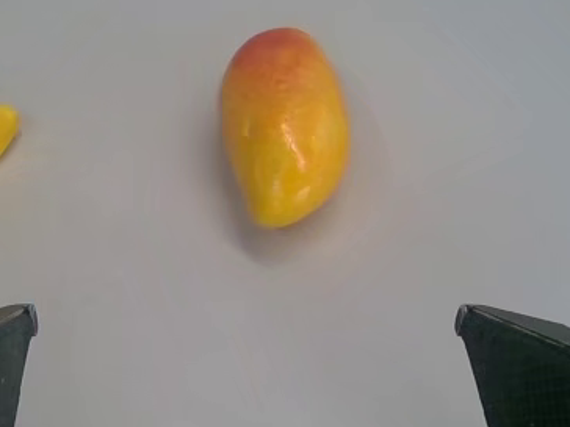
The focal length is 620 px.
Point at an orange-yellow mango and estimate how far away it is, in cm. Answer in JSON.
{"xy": [287, 133], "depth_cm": 24.9}
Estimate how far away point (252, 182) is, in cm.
25.1
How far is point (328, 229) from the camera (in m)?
0.275
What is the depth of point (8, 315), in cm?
9.8
